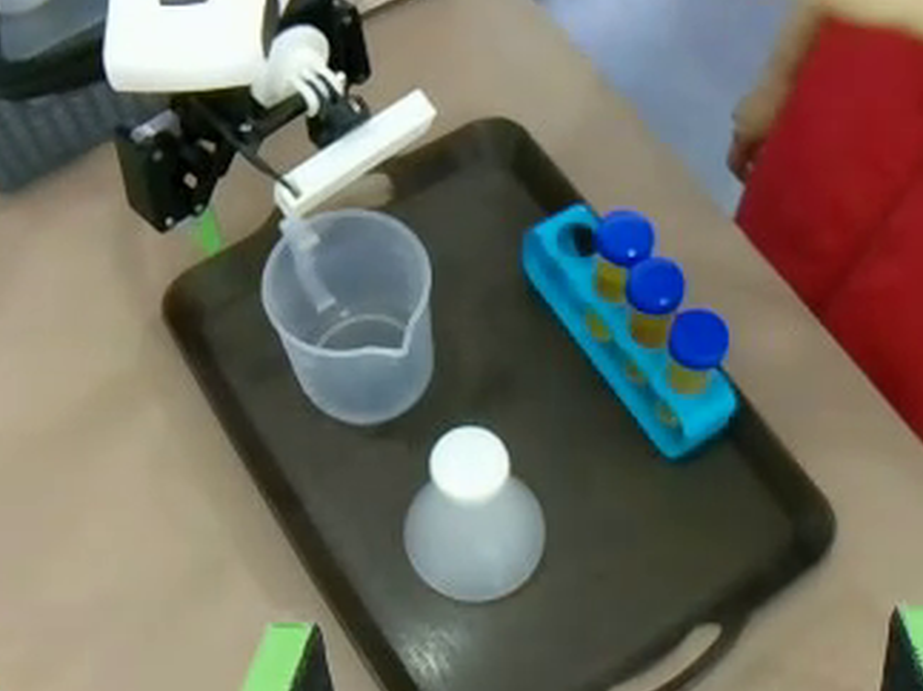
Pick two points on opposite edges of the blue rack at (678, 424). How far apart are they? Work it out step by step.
True size ~ 17.2 cm
Edges: (544, 222), (710, 437)
Size in pixels = sqrt((710 - 544)**2 + (437 - 222)**2) = 272 px
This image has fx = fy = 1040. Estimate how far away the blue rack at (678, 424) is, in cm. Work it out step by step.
Depth = focal length * true size / size in pixels = 1040 * 17.2 / 272 = 65.8 cm
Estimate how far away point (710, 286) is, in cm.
72.1
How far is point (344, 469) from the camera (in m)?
0.636
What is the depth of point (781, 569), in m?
0.623
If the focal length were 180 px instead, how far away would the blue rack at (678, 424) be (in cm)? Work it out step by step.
Depth = focal length * true size / size in pixels = 180 * 17.2 / 272 = 11.4 cm
